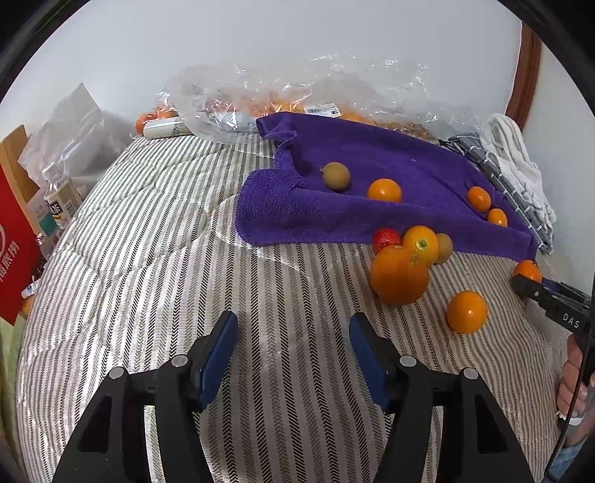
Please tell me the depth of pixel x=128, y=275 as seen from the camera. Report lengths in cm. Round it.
about 13 cm
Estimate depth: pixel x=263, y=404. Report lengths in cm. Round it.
about 9 cm
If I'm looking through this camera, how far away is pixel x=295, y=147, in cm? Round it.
about 19 cm
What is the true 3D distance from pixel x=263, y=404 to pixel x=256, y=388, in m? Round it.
about 0.01 m
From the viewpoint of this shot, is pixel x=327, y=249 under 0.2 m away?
yes
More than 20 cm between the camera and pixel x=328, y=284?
no
